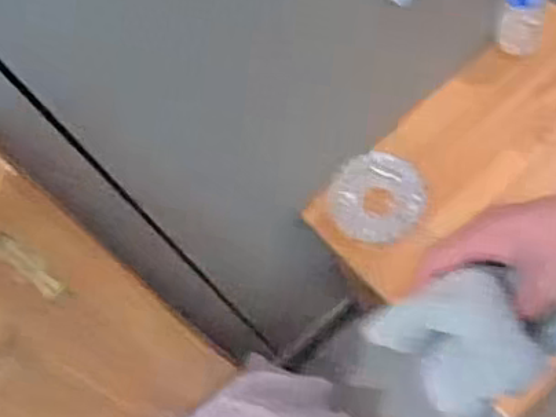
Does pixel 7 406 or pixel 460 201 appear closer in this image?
pixel 7 406

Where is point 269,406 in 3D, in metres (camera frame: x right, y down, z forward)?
(-0.010, 0.276, 1.127)

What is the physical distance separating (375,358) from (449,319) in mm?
1284

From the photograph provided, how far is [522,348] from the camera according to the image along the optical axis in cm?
44.3

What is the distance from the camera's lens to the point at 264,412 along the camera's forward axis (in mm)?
1112

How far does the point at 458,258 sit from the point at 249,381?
69.6 centimetres

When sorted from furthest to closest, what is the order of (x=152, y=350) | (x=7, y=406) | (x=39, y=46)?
(x=39, y=46), (x=152, y=350), (x=7, y=406)

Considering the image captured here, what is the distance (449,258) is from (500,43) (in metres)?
0.742

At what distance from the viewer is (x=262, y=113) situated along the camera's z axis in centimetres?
112.8

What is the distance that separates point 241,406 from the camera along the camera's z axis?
1.097 metres

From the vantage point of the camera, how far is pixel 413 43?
1.139m

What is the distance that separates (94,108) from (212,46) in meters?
0.173

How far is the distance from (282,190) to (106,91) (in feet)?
0.934

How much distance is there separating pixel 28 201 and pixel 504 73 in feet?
2.464

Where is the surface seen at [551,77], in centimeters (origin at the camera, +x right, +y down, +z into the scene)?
(40.2, -19.3, 113.1)

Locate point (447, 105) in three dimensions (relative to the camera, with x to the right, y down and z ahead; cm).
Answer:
(24.8, -15.1, 113.8)

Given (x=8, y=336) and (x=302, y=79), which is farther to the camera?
(x=302, y=79)

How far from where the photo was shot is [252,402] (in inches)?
43.79

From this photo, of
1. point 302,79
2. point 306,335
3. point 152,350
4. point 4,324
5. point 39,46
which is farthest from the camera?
point 306,335

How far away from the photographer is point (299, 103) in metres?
1.143

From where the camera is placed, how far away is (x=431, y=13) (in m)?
1.122

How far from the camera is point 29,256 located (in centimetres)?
68.8

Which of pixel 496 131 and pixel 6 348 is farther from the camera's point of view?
pixel 496 131
